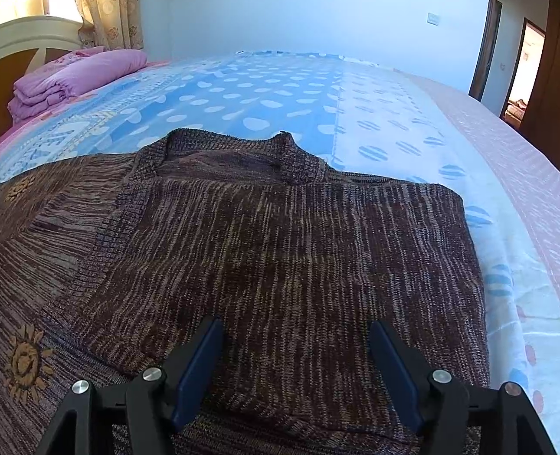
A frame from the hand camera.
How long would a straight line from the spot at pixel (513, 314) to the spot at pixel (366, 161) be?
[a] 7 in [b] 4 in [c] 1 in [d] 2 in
[a]
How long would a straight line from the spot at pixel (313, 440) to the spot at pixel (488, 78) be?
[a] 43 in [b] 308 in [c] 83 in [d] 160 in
[d]
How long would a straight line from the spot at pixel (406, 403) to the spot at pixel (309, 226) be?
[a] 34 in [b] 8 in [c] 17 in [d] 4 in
[d]
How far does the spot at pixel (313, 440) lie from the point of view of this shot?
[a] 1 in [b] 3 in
[b]
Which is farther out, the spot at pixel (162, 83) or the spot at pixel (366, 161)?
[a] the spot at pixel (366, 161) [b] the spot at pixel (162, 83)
[b]
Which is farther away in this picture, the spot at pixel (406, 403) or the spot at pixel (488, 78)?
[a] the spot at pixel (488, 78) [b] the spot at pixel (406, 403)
[a]
